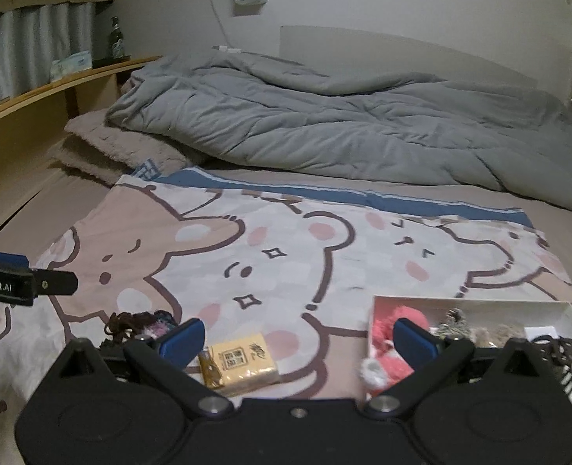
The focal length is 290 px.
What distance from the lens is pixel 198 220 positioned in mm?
517

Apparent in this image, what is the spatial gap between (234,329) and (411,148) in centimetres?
61.2

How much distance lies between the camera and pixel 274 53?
1058 millimetres

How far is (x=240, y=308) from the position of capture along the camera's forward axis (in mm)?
352

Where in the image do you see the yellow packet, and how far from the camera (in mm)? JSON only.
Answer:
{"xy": [238, 361], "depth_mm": 264}

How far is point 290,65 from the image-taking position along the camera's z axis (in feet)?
3.243

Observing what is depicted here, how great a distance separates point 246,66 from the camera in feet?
2.836

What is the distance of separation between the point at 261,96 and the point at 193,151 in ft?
0.849

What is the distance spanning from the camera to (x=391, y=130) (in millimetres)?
697

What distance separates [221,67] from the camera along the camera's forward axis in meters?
0.854

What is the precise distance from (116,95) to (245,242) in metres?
0.938

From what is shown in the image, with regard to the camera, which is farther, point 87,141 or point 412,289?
point 87,141

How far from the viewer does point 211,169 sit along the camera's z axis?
77.7cm

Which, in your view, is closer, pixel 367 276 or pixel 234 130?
pixel 367 276

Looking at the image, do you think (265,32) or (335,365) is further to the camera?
(265,32)

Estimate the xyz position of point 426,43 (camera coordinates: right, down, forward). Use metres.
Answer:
(0.553, -0.780, 0.893)

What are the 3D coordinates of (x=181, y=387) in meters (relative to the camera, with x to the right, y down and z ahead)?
(-0.026, 0.037, 0.059)

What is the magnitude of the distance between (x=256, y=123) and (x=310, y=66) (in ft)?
1.857
